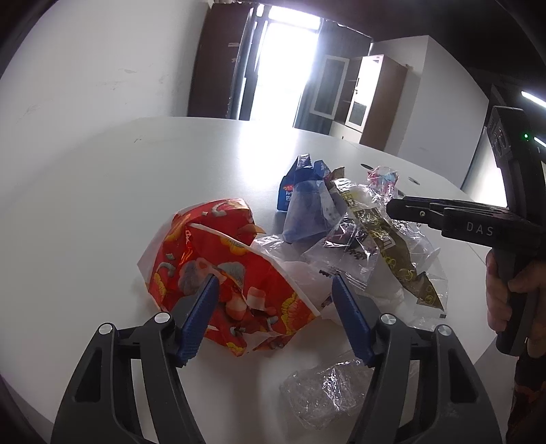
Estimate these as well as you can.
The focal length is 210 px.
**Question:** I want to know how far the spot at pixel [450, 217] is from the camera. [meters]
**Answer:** 0.095 meters.

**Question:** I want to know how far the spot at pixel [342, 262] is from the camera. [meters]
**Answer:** 0.156 meters.

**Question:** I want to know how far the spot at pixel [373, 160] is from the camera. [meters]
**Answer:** 0.872 meters.

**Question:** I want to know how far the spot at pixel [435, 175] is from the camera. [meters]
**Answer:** 1.218 meters.

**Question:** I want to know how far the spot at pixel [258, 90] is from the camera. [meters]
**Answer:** 2.942 meters.

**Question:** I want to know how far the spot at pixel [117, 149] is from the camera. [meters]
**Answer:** 0.442 meters.

